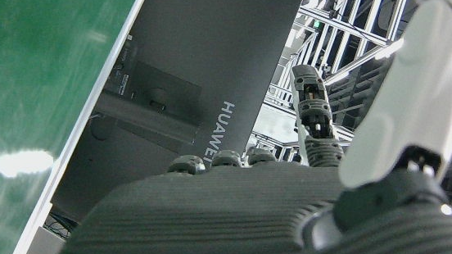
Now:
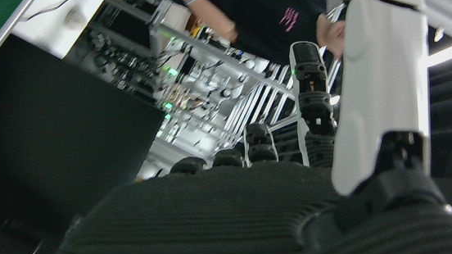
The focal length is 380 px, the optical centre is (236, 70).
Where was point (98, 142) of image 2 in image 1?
[242, 24]
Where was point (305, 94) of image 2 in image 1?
moved
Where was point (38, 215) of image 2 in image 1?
[190, 101]
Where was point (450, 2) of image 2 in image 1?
out of view
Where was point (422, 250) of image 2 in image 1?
on the gripper
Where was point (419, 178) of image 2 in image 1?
on the gripper
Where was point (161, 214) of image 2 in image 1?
on the gripper
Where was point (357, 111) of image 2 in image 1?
on the gripper
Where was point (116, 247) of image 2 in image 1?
on the gripper
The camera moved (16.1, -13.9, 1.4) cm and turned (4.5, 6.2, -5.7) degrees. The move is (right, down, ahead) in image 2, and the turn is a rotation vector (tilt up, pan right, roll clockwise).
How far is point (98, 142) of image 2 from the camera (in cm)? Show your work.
Same point in image 1: (242, 24)
Lens distortion: small
Without the rotation = (242, 24) rotated by (-4.5, -6.2, 5.7) degrees = (204, 53)
Shift in x = 204 - 98 = 106 px
Pixels from centre = 204 - 236 = -32 px
Depth = (focal length * move right - pixels from centre * move ahead) / shift = (380 * 16.1 - (-32) * 1.4) / 106 = (6118 - (-44.8)) / 106 = 6162.8 / 106 = 58.1 cm
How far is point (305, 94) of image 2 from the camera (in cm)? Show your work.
Same point in image 1: it moved, so can't triangulate
Estimated depth: about 19.6 cm
